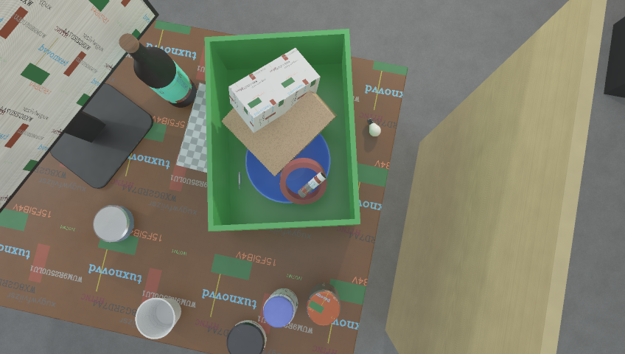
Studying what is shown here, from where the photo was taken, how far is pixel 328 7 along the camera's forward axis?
6.448 ft

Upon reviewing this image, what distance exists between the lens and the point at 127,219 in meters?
1.040

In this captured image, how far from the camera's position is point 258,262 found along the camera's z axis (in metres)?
1.053

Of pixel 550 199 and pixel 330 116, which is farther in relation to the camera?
pixel 330 116

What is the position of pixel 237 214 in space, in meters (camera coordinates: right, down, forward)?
(-0.175, 0.087, 1.065)

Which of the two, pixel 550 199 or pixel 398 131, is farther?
pixel 398 131

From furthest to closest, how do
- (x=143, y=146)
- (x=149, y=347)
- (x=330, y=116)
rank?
(x=149, y=347)
(x=143, y=146)
(x=330, y=116)

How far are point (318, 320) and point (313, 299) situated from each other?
0.042 metres

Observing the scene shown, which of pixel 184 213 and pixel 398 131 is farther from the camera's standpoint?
pixel 398 131

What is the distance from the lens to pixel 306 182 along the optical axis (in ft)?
3.471

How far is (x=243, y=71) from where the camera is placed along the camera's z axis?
1105mm

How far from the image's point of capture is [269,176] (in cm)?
106.4

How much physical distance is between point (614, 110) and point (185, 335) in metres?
1.861

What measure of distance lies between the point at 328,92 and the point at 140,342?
1.350 metres

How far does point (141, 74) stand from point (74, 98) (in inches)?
5.90

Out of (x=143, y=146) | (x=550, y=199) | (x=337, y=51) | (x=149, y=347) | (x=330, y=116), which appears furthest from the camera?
(x=149, y=347)

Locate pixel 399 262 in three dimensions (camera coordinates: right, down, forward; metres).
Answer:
(0.341, 0.336, 1.775)

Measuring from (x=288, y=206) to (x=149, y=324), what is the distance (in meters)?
0.402

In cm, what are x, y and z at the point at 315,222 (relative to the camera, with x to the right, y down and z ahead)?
(0.5, 8.9, 89.1)

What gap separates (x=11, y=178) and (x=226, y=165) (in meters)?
0.427

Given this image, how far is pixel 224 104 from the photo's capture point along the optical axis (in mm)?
1055

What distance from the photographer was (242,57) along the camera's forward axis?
1.036 metres

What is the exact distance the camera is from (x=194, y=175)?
108.2 cm
